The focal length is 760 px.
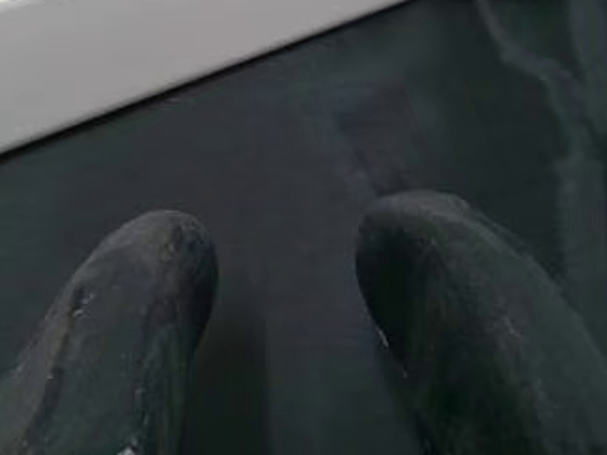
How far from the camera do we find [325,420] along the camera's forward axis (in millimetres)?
102

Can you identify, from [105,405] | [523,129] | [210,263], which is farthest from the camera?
[523,129]

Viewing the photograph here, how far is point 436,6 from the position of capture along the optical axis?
0.625ft

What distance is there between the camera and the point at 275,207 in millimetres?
137

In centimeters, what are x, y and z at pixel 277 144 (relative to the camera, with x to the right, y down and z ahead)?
(-0.5, -1.7, 15.0)

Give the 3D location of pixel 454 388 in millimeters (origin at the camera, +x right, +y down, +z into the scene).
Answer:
(15, 16, 78)

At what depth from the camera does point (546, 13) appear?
18.8 cm

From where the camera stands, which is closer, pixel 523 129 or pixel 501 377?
pixel 501 377

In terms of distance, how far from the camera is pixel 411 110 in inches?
6.25

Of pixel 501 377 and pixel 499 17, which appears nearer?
pixel 501 377

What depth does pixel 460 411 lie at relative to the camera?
78mm

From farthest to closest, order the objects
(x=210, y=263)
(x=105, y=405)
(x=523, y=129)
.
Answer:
(x=523, y=129) > (x=210, y=263) > (x=105, y=405)

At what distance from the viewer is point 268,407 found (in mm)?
105

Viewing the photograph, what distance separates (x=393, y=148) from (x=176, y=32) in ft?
0.16

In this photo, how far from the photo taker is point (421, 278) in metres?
0.09

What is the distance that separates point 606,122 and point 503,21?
0.04 meters

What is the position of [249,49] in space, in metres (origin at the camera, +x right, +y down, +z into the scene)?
(-0.012, -0.040, 0.165)

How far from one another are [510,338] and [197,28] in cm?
10.4

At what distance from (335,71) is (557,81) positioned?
48 mm

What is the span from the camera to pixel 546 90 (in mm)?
163

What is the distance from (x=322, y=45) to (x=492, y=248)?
0.350ft

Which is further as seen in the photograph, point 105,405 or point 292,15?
point 292,15

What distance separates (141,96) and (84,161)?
1.9 centimetres
